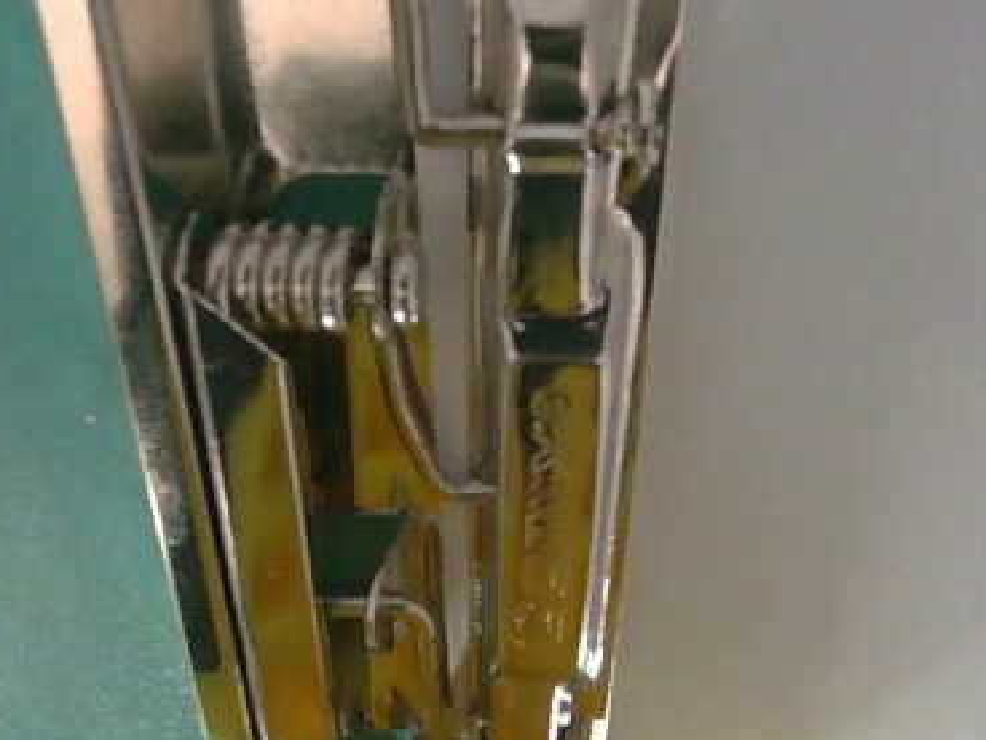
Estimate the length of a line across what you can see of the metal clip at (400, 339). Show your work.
Physical span ≈ 3.0 cm
Endpoints: (128, 360), (643, 322)
Span in the image = sqrt((643 - 128)^2 + (360 - 322)^2) = 516 px
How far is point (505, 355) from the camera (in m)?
0.063
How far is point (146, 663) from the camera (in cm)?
7.5
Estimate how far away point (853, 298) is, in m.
0.065
